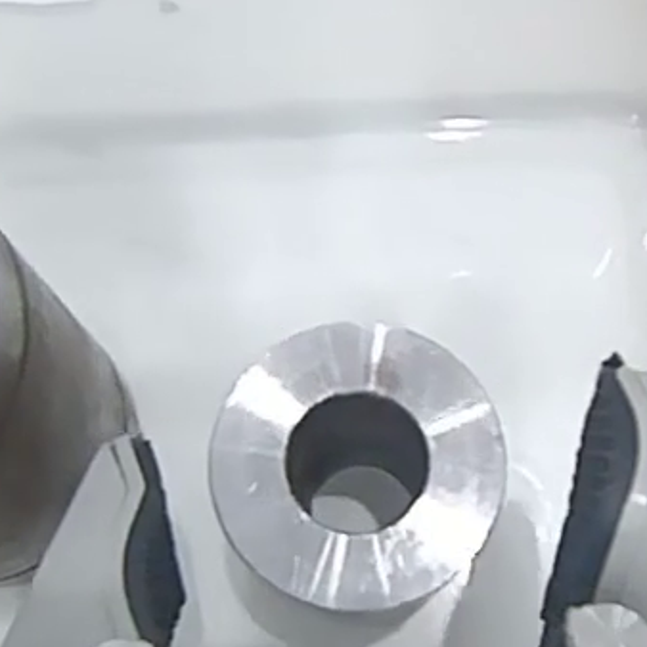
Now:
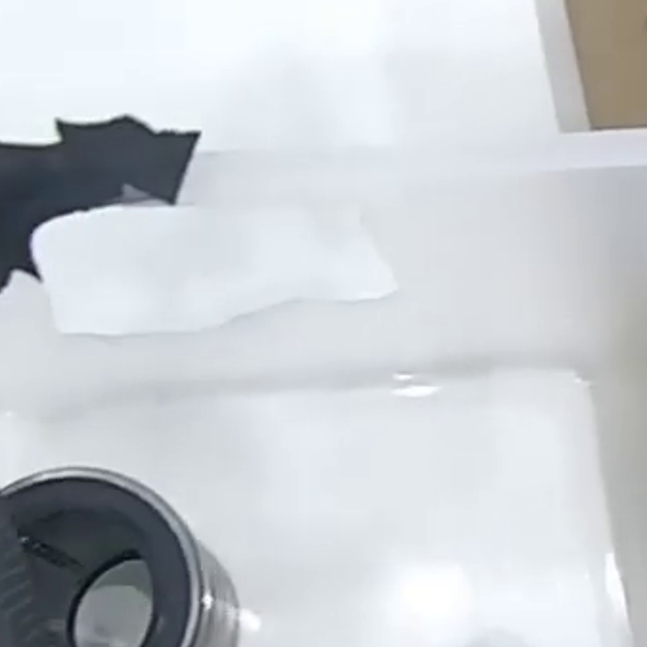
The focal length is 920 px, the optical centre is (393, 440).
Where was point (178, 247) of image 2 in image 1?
out of view
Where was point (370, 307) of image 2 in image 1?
out of view
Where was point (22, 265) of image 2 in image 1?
out of view
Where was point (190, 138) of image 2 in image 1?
out of view
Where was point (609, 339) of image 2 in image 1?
out of view
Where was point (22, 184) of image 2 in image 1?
out of view
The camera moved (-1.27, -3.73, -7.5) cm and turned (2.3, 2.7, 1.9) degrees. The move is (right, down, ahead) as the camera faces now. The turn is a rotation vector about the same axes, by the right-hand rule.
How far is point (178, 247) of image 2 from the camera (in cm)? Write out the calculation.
Same point in image 1: out of view, so can't triangulate
Depth by eye: about 18.7 cm
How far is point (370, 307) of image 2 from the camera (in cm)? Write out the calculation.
Same point in image 1: out of view, so can't triangulate
Depth by eye: about 22.1 cm
